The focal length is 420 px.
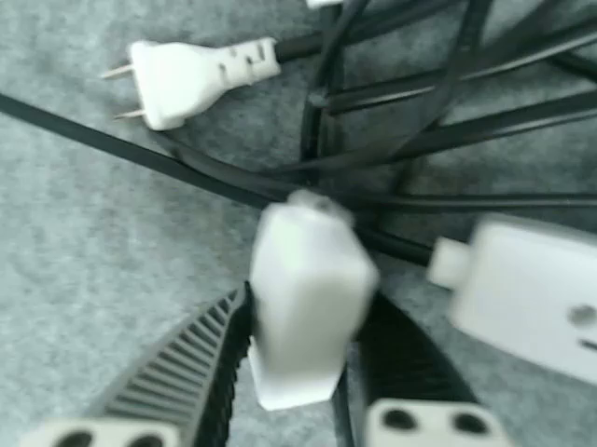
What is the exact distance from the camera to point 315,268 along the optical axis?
98 millimetres

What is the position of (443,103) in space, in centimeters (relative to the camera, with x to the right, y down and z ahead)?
(3.8, -3.1, 10.9)

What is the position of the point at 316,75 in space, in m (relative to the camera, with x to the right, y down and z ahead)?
(0.006, -0.042, 0.117)

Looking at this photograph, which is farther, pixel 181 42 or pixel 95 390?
pixel 95 390

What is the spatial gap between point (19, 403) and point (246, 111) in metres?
0.172

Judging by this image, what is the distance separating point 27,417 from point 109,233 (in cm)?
11.0

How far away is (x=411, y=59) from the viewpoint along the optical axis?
0.116 meters

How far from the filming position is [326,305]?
0.337ft

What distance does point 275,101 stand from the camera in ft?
0.429

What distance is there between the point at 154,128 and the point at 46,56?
0.056 meters

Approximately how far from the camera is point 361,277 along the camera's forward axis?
100 mm

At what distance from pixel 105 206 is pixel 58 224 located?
23 mm

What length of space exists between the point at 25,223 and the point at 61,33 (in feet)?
0.232

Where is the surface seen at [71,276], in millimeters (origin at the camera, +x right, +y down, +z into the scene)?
(-87, 20, 163)

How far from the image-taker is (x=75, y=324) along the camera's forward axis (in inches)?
6.66

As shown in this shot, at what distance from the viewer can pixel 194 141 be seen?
0.460ft

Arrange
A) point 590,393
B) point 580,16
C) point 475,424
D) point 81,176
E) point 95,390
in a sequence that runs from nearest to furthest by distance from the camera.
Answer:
point 475,424, point 580,16, point 590,393, point 81,176, point 95,390

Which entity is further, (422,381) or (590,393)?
(590,393)

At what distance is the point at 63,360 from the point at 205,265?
83 mm

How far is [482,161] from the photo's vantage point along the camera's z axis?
0.117 metres

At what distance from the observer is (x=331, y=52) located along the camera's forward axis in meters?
0.114

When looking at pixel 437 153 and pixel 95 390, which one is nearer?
pixel 437 153

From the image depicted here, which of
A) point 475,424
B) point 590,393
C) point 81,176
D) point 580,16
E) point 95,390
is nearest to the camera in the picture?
point 475,424
